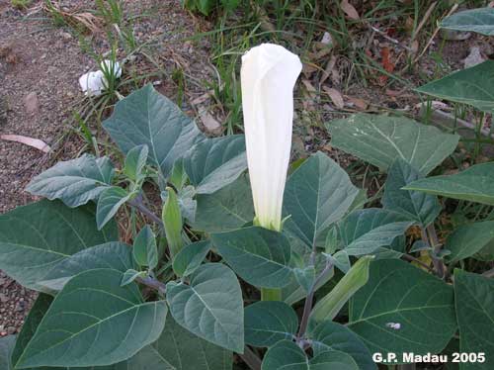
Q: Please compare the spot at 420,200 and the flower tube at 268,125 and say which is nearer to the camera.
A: the flower tube at 268,125
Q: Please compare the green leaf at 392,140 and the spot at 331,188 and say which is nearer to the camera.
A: the spot at 331,188
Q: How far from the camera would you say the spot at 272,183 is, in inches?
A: approx. 26.3 inches
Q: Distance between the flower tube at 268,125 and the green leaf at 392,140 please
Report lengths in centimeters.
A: approx. 29.3 centimeters
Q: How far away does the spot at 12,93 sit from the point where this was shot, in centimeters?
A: approx. 102.8 centimeters
